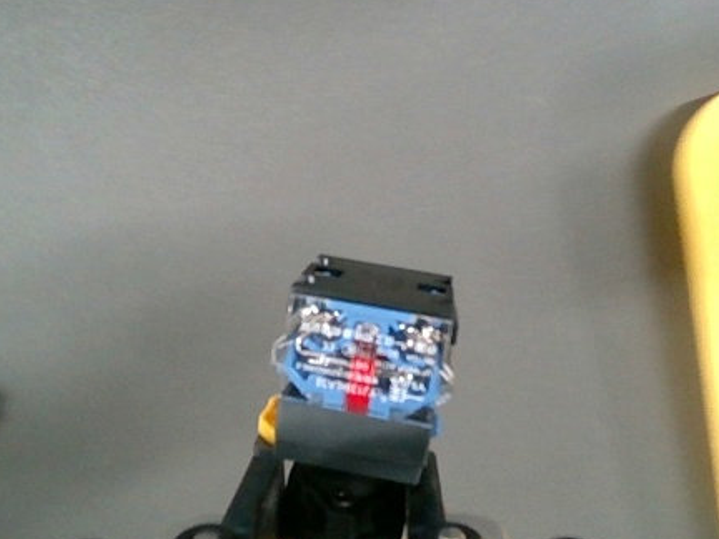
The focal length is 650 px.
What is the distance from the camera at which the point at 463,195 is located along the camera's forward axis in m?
0.35

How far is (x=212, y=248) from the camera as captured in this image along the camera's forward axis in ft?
1.16

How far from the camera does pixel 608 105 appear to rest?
0.33 m

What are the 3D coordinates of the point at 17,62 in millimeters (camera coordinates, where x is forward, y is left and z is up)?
(321, 170, 103)

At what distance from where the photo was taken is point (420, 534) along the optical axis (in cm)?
12.2

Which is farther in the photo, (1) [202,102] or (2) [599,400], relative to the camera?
(2) [599,400]

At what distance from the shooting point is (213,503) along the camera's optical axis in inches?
16.18

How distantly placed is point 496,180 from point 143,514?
30.3 centimetres

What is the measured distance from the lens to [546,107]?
33.1 cm

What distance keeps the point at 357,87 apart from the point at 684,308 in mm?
226

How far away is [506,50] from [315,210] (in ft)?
0.42

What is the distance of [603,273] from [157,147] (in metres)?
0.25

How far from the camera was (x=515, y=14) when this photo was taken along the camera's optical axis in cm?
31.6

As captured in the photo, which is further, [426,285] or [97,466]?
[97,466]

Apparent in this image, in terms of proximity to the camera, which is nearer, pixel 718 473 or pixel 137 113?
pixel 137 113

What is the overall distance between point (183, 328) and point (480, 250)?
173 millimetres

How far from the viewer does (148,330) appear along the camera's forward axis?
37.0cm

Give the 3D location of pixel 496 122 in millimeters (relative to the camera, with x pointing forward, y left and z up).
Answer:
(333, -71, 77)

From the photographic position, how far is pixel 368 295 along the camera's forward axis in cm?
13.5

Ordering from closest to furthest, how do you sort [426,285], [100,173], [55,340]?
[426,285] → [100,173] → [55,340]

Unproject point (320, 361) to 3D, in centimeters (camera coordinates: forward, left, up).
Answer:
(13.2, 0.8, -1.9)

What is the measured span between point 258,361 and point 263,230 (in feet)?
0.26

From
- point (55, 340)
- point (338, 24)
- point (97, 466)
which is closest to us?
point (338, 24)
